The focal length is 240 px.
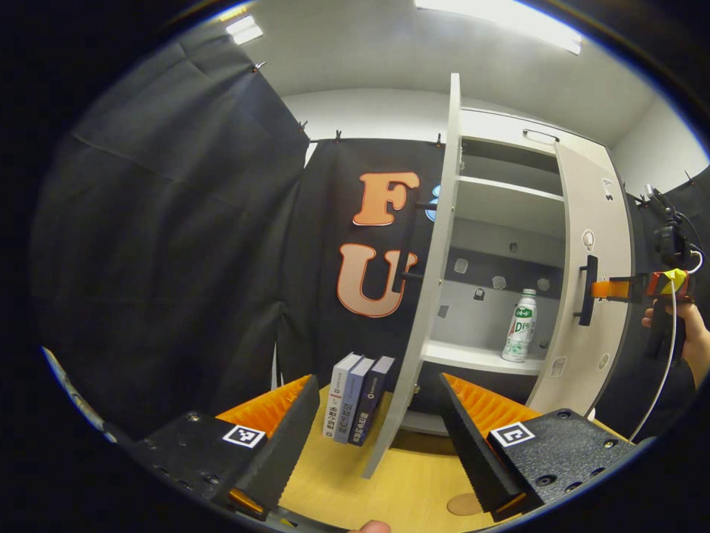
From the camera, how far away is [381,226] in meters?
0.995

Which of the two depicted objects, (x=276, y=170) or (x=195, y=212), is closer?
(x=195, y=212)

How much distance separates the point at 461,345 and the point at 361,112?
1.605m

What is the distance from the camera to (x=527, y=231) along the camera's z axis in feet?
2.081

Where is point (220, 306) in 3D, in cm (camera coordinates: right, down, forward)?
(-44.9, 14.4, 68.2)

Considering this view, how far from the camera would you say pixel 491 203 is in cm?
55.5

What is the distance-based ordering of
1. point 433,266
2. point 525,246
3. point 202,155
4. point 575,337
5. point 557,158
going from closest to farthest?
1. point 433,266
2. point 575,337
3. point 557,158
4. point 202,155
5. point 525,246

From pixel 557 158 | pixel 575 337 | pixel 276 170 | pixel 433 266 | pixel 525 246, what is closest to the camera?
pixel 433 266

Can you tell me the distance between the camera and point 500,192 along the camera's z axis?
48.1cm

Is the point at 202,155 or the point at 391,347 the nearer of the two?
the point at 202,155

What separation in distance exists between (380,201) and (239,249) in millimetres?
633

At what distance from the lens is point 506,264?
652 millimetres

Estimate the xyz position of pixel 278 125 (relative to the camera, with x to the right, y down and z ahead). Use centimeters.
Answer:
(-35.2, -69.4, 82.4)

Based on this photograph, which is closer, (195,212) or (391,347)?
(195,212)

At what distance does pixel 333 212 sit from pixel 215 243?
581mm

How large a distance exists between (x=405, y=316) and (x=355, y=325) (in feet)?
0.717

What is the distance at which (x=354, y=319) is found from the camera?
979mm

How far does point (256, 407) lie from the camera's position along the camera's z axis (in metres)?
0.096

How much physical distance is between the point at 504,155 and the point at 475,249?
1.172ft

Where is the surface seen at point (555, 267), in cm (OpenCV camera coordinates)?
(66.7, 0.1, 58.2)

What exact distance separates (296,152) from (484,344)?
123.7 centimetres

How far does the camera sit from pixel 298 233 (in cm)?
104.6

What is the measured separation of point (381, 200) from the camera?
3.339ft
